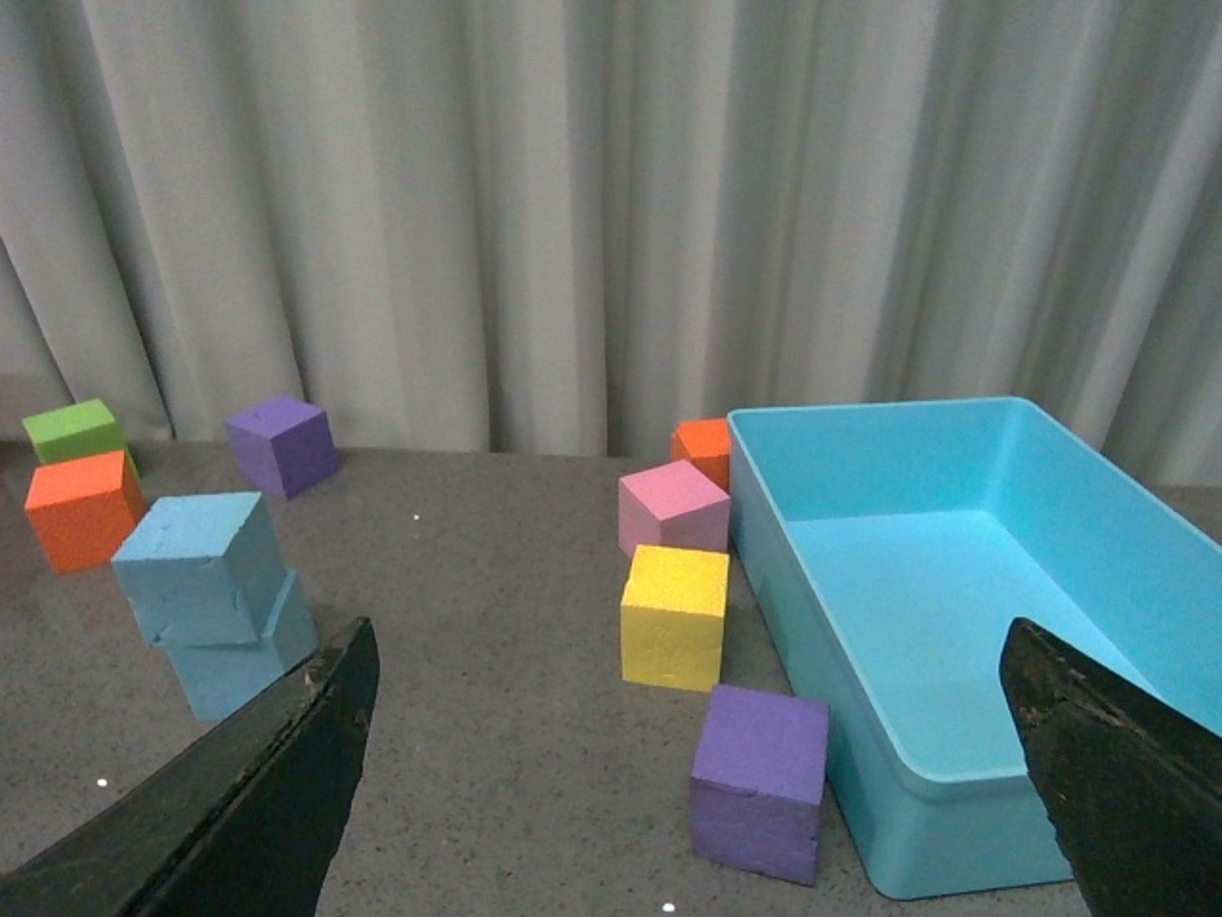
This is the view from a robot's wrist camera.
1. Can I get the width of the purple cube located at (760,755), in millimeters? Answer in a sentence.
For the purple cube located at (760,755), the width is 56 millimeters.
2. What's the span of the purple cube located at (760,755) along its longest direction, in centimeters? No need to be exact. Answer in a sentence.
Physically, the purple cube located at (760,755) is about 8 centimeters in length.
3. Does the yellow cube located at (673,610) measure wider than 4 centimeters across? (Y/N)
Y
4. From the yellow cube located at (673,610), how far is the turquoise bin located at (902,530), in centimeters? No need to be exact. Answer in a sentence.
The actual distance between the yellow cube located at (673,610) and the turquoise bin located at (902,530) is close to 26 centimeters.
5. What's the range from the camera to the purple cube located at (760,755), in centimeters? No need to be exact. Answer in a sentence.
From where the picture was taken, the purple cube located at (760,755) is about 34 centimeters away.
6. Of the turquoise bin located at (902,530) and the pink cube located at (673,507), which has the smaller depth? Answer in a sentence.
Of the two, the turquoise bin located at (902,530) and the pink cube located at (673,507), the one nearest the camera is the pink cube.
